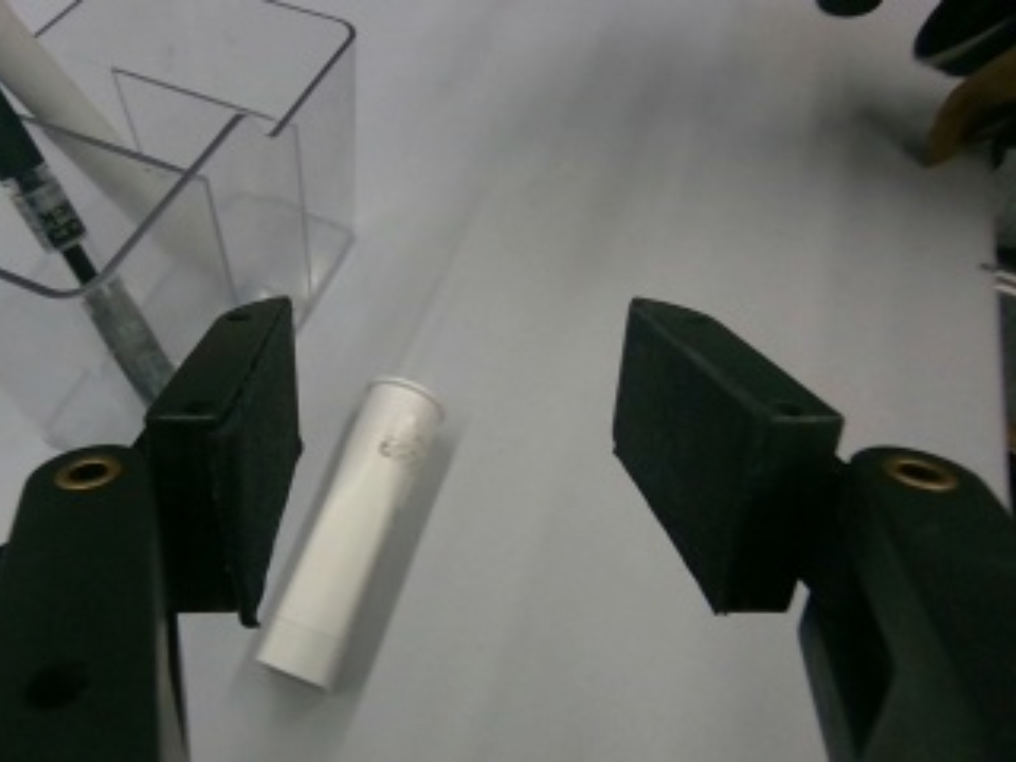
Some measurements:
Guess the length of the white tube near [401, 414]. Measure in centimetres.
9 cm.
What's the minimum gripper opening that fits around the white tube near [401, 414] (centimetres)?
2 cm.
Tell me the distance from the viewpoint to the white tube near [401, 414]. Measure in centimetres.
21 cm.
